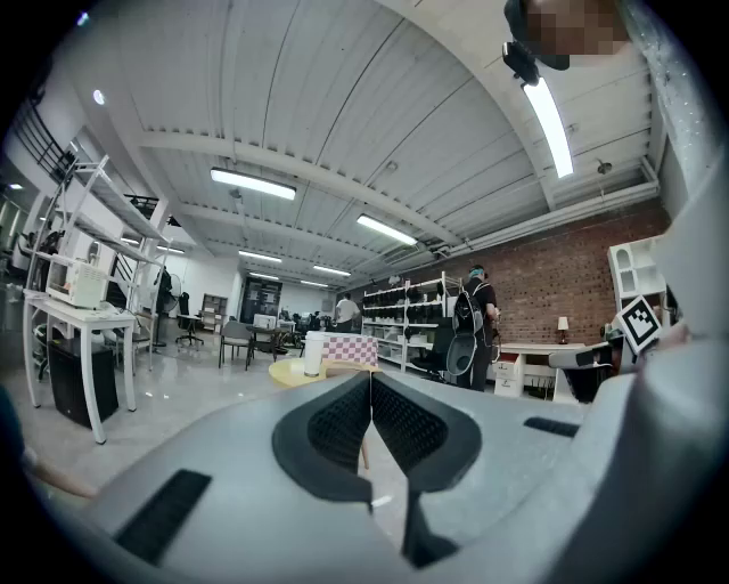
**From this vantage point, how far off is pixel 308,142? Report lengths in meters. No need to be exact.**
1.59 m

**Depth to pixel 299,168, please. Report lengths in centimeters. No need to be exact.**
182 cm

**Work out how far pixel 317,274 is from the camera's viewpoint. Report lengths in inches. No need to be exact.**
219 in

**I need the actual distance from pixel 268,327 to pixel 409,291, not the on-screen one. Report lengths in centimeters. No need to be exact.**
300 cm

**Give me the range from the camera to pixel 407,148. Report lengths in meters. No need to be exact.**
1.64 m

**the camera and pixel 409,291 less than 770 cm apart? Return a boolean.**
true

